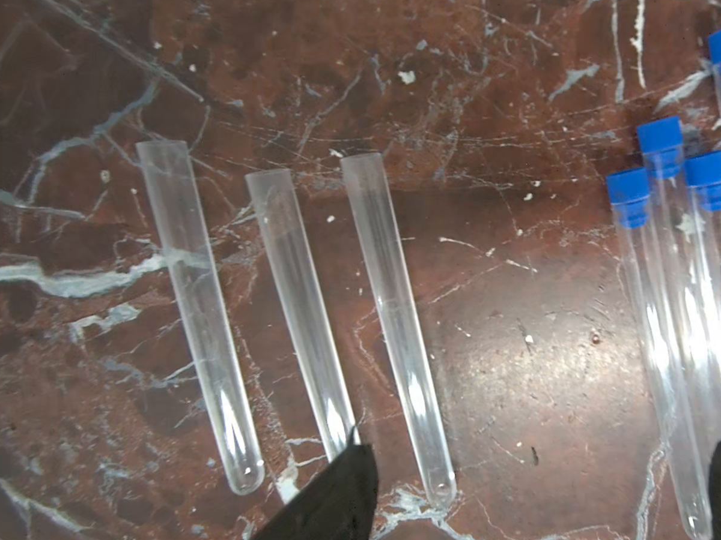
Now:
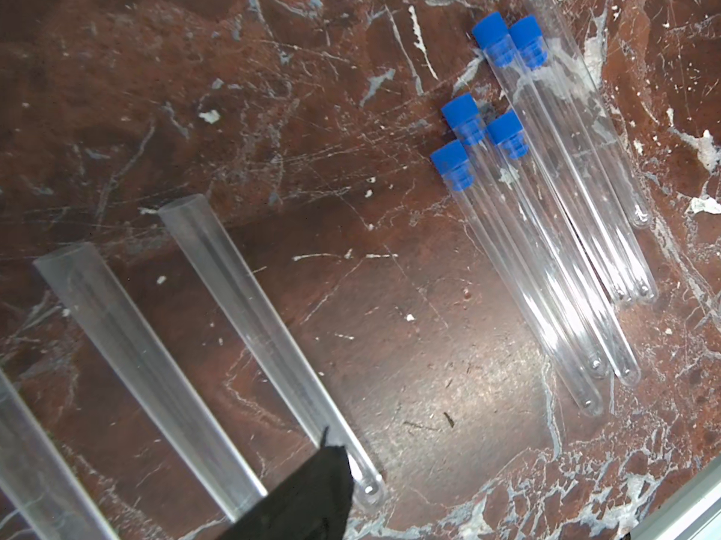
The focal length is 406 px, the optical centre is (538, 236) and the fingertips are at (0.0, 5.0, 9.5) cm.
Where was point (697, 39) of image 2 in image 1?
out of view
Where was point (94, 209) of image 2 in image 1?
[298, 140]
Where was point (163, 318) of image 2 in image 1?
[323, 254]
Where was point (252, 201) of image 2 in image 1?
[419, 171]
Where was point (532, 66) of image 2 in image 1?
out of view
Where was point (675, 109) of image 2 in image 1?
out of view
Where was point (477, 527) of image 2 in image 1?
out of view
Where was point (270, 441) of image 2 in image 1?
[375, 396]
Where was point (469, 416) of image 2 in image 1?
[555, 463]
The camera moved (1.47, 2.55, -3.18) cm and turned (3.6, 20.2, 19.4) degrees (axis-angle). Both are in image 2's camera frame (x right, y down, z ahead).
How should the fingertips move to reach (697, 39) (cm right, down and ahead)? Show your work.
In image 1: out of view, so can't triangulate
Estimated depth ~ 24.8 cm
Right of the camera ~ 9.7 cm
Down from the camera ~ -11.4 cm
From the fingertips = (right, down, depth) - fingertips = (9.7, -11.4, 24.8) - (0.0, 5.0, 9.5) = (9.7, -16.4, 15.3) cm
Is that point where the fingertips would close? no
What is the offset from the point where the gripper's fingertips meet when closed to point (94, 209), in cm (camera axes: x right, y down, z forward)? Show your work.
In image 1: (298, 140)
Lens distortion: small
With the camera's turn undone = (298, 140) rotated by (-3.6, -20.2, -19.4) degrees = (22, 281)
Disparity in x = 22 - 94 = -72 px
Pixels from centre = 22 - 538 = -516 px
Depth = (focal length * move right - pixels from centre * move ahead) / disparity = (406 * 1.47 - (-516) * (-3.18)) / (-72) = (596.82 - 1640.88) / (-72) = -1044.06 / (-72) = 14.5 cm
Right of the camera ~ -16.0 cm
Down from the camera ~ -0.9 cm
From the fingertips = (right, down, depth) - fingertips = (-16.0, -0.9, 14.5) - (0.0, 5.0, 9.5) = (-16.0, -5.9, 5.0) cm
Is that point where the fingertips would close? no
